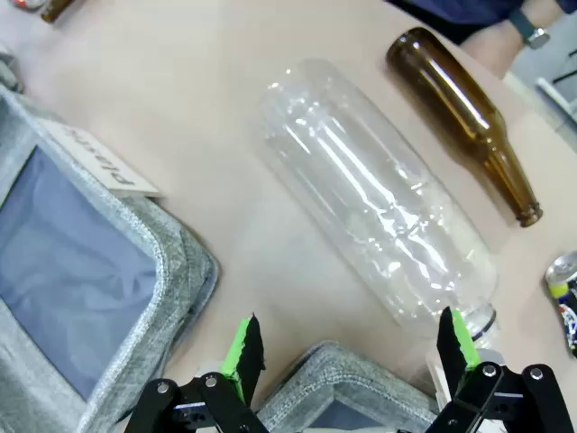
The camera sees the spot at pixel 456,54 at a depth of 27.1 centimetres.
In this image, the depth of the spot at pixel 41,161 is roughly 26.0 centimetres.
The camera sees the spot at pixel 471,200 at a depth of 24.8 centimetres.
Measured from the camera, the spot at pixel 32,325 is 23.5 centimetres away.
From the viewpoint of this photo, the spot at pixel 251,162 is 25.7 centimetres away.
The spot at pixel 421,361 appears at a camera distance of 23.0 centimetres.
